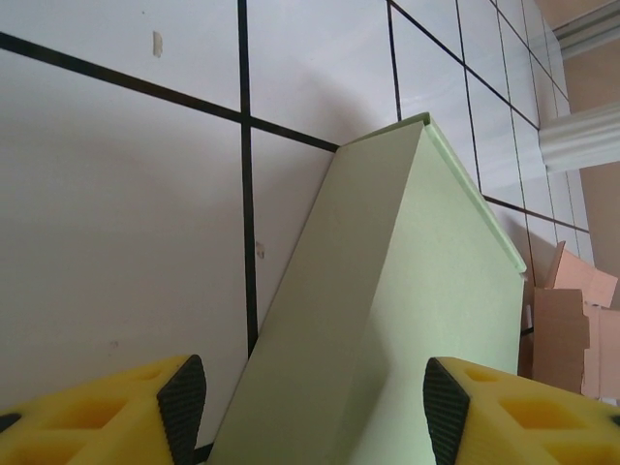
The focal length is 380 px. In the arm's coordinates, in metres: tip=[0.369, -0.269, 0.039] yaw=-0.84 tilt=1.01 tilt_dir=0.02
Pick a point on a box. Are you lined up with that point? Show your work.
Box: pixel (387, 291)
Going straight down, the gripper lands at: (309, 373)
Error right in the picture ~ 0.020 m
Error up in the picture ~ 0.021 m
Picture right, in the arm's axes = (cos(yaw), sin(yaw)) = (cos(-0.84), sin(-0.84)) = (0.667, -0.745)
Picture up, in the arm's axes = (-sin(yaw), cos(yaw)) = (0.745, 0.667)
Move = error right * picture right + error up * picture up = 0.020 * (0.667, -0.745) + 0.021 * (0.745, 0.667) = (0.029, -0.001) m
Goal = tip + move = (0.369, -0.269) + (0.029, -0.001) = (0.398, -0.270) m
Length of the move = sqrt(0.029**2 + (-0.001)**2) = 0.029 m
Lined up (within 0.02 m)? 0.029 >= 0.02, so no
